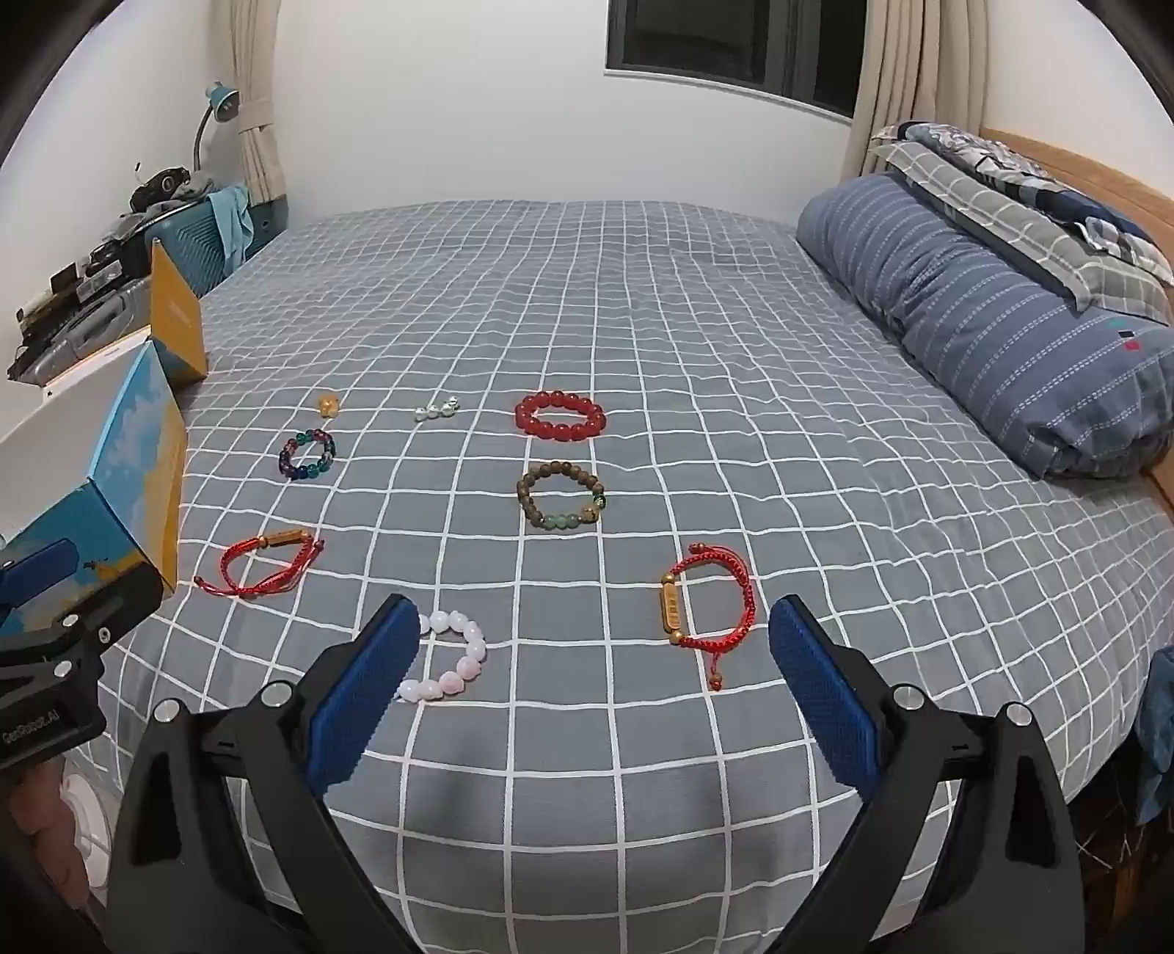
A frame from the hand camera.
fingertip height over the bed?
10.5 cm
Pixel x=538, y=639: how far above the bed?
0.0 cm
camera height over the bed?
21.7 cm
